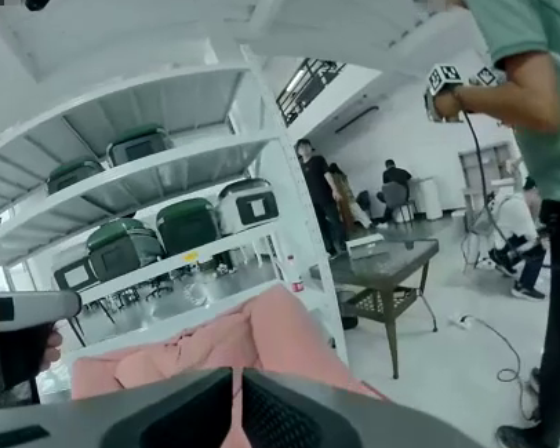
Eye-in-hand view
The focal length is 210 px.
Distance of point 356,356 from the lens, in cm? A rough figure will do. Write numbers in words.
One hundred twenty-four centimetres.
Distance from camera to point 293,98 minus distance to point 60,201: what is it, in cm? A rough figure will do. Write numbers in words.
Four hundred thirty centimetres.
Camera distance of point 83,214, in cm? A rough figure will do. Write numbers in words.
Eighty-three centimetres.
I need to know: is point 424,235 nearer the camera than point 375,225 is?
Yes.
